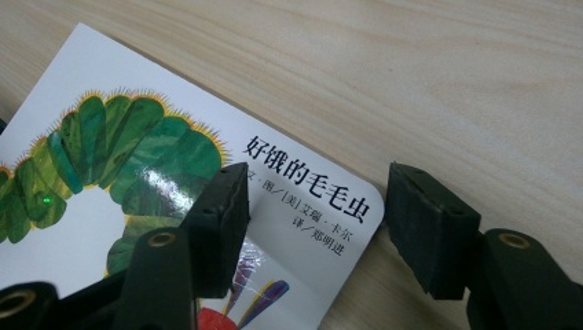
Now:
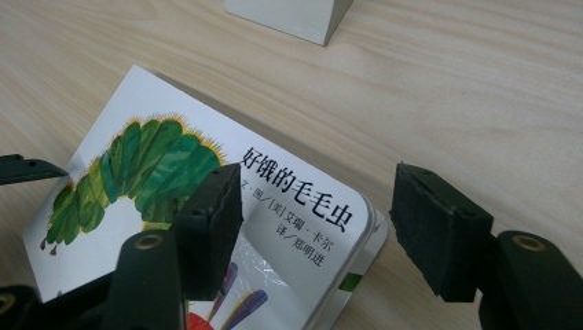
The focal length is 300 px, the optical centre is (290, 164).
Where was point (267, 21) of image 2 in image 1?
out of view
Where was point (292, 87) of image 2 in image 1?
[273, 40]
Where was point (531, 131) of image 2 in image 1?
[558, 85]
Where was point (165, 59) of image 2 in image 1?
[125, 12]
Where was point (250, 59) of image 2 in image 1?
[225, 9]
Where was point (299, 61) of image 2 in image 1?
[282, 10]
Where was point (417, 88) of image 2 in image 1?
[421, 38]
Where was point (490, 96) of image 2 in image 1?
[508, 46]
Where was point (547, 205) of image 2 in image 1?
out of view
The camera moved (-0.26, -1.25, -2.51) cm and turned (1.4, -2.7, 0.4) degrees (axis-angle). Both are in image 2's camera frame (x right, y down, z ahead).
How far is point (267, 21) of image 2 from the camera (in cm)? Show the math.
Match in image 1: out of view, so can't triangulate
Depth by eye ≈ 18.7 cm
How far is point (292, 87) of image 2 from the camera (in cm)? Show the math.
Match in image 1: (273, 40)
Lens distortion: small
Without the rotation = (273, 40) rotated by (-1.4, 2.7, -0.4) degrees = (286, 49)
Parallax in y = 49 − 87 = -38 px
Pixels from centre = 49 − 164 = -115 px
Depth = (focal length × move down − pixels from centre × move ahead) ÷ parallax = (300 × (-1.25) − (-115) × (-2.51)) ÷ (-38) = (-375 − 288.65) ÷ (-38) = -663.65 ÷ (-38) = 17.5 cm
